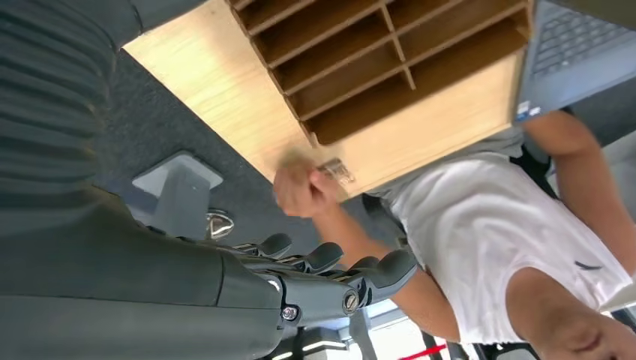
Out of pixel (259, 238) and pixel (493, 323), the one further from the camera is pixel (259, 238).
The depth of pixel (216, 237) exceeds that of pixel (511, 197) by 53.0 inches.
Pixel (472, 278) lies at roughly 25.7 inches from the camera.
Pixel (505, 213) sits 26.2 inches from the camera.
